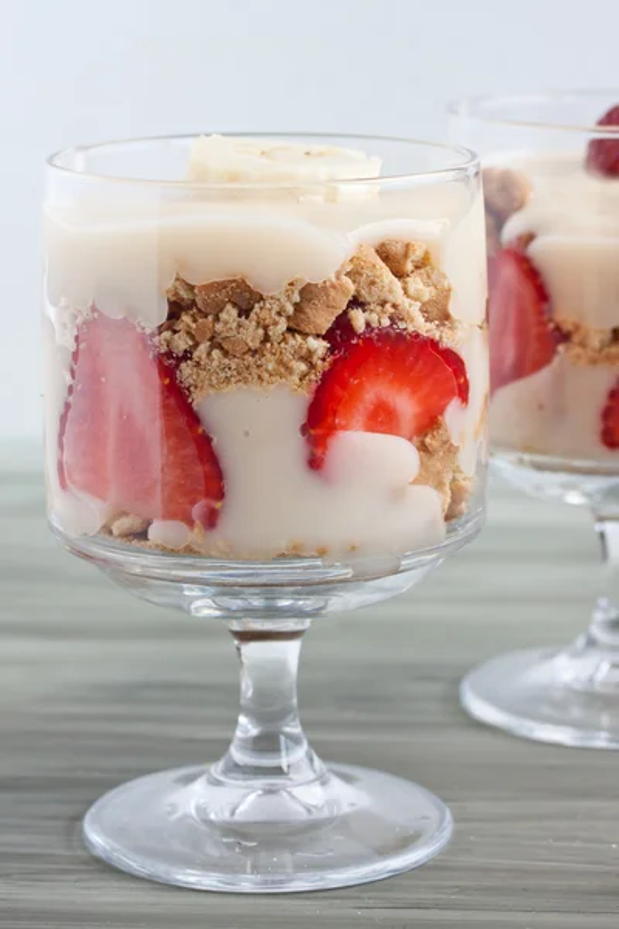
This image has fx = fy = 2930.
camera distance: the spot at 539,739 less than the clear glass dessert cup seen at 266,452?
no

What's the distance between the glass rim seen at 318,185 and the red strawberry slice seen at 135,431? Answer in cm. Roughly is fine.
5 centimetres

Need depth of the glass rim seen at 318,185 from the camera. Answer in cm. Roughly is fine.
48 centimetres

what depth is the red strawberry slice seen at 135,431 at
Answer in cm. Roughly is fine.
50 centimetres

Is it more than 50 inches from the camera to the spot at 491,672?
no

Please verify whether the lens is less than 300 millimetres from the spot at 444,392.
no

